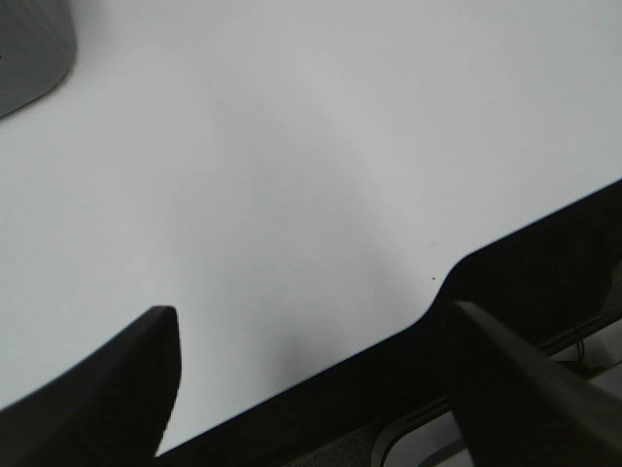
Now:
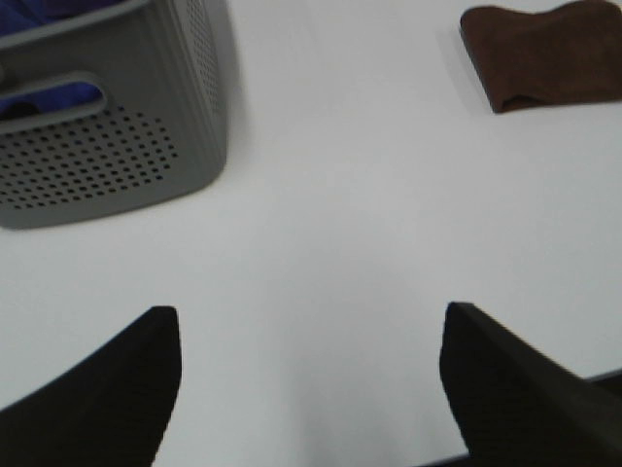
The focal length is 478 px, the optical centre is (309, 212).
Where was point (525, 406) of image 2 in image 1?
on the gripper
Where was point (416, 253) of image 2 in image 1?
[330, 132]
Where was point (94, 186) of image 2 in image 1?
out of view
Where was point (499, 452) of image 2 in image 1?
on the gripper
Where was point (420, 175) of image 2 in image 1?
[323, 32]
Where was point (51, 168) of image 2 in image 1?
out of view
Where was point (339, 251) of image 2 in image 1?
[243, 145]
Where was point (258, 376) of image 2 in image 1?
[177, 305]
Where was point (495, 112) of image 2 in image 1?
out of view
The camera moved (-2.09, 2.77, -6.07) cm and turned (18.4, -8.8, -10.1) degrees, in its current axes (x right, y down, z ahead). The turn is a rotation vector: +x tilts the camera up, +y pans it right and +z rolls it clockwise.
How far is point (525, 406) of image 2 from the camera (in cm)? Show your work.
Same point in image 1: it moves with the camera, so can't triangulate
Depth by eye: about 8.1 cm
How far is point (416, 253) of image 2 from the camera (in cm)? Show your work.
Same point in image 1: (330, 132)
Lens distortion: small
With the camera's turn undone = (330, 132) rotated by (-18.4, 8.8, 10.1) degrees = (405, 298)
Shift in y = 298 - 253 = 45 px
Pixels from centre = 298 - 212 = 86 px
Depth = (focal length * move down - pixels from centre * move ahead) / shift = (478 * 2.77 - 86 * (-6.07)) / 45 = (1324.06 - (-522.02)) / 45 = 1846.08 / 45 = 41.0 cm
